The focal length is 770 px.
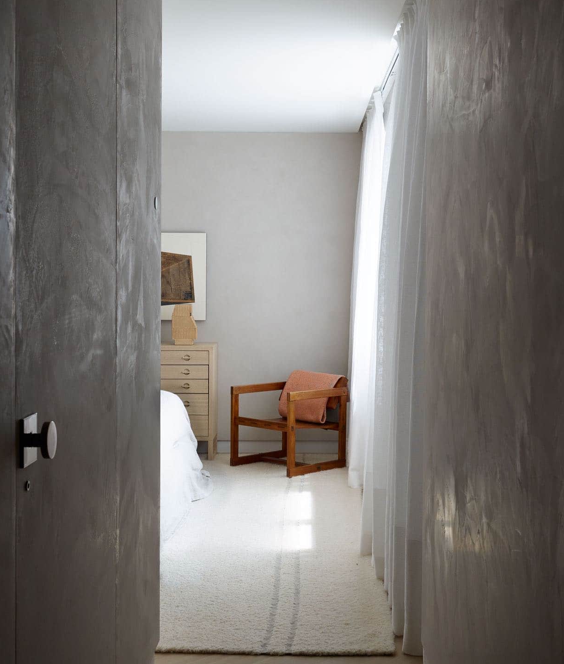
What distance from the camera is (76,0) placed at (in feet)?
5.40

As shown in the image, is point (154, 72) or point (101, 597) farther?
point (154, 72)

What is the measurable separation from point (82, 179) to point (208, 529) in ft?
9.47

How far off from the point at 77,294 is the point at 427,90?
60.3 inches

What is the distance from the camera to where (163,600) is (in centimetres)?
328

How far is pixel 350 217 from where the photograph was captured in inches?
246

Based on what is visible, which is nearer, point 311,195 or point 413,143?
point 413,143

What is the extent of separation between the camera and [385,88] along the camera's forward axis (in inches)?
177

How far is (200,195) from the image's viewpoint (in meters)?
6.27

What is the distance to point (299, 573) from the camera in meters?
3.61

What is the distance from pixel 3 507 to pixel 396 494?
2044 mm

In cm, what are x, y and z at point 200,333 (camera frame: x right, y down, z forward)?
(-67, 1, 633)

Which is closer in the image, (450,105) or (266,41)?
(450,105)

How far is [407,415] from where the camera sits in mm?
3011

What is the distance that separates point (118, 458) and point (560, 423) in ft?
4.08

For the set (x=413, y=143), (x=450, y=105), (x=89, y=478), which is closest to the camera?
(x=89, y=478)

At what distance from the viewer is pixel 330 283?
20.6ft

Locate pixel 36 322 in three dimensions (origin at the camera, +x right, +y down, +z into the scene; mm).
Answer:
(-455, -19, 1432)

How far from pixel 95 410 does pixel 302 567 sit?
2.12 m

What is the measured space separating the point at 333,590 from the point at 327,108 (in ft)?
10.5

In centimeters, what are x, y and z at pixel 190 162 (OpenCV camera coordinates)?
(-75, -138, 623)

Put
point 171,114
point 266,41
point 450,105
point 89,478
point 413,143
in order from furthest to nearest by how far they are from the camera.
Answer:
point 171,114
point 266,41
point 413,143
point 450,105
point 89,478

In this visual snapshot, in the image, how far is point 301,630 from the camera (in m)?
3.01
